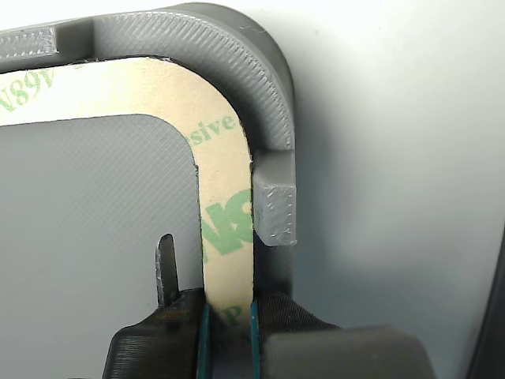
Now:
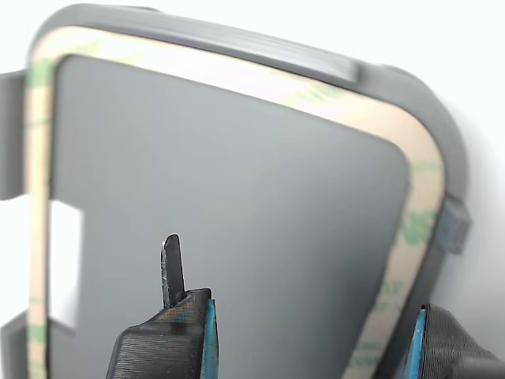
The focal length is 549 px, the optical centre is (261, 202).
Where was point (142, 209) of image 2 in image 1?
out of view
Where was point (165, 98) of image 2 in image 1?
out of view
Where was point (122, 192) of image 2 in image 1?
out of view
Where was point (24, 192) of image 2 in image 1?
out of view
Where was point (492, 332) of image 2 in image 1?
[424, 293]
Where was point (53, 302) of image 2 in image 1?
out of view
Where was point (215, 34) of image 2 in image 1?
out of view
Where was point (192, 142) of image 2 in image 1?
out of view
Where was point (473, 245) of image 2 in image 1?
[354, 196]
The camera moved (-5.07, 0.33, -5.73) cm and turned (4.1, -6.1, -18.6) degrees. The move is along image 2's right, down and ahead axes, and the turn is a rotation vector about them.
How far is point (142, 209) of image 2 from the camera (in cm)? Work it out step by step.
Match in image 1: out of view, so can't triangulate
Depth by eye ≈ 21.1 cm
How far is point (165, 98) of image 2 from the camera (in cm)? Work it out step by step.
Match in image 1: out of view, so can't triangulate
Depth by eye ≈ 18.9 cm
